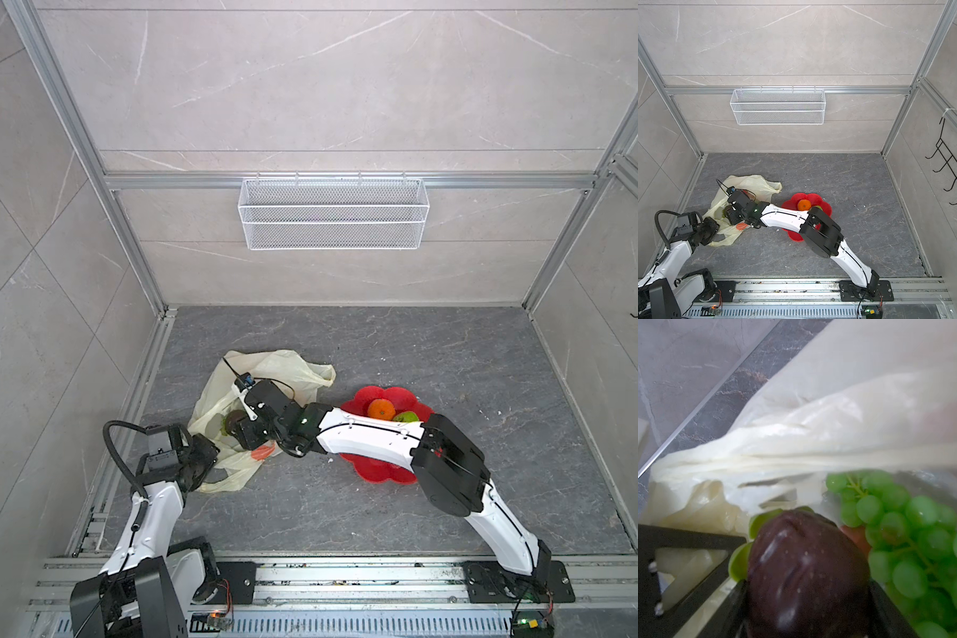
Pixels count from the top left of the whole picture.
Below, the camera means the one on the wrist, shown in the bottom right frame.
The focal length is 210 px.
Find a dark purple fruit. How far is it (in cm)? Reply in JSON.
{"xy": [802, 562], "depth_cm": 7.4}
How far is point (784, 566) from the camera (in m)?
0.075
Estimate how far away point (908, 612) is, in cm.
11.3
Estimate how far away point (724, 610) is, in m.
0.074
